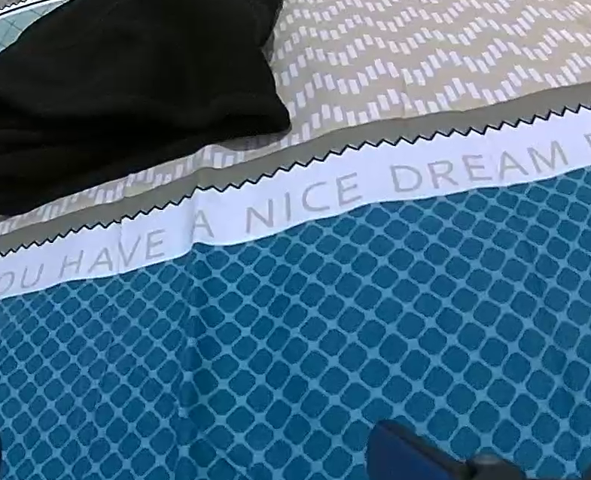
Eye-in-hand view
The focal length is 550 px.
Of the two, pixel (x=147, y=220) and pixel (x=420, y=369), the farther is pixel (x=147, y=220).
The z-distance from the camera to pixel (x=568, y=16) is 32.5 cm.
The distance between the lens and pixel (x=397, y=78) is 32.3 cm.
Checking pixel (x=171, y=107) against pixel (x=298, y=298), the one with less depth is pixel (x=298, y=298).
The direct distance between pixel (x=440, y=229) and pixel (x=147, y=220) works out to 15.8 cm.
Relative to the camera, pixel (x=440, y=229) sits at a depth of 24.5 cm.
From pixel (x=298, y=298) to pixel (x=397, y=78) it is 15.9 cm.
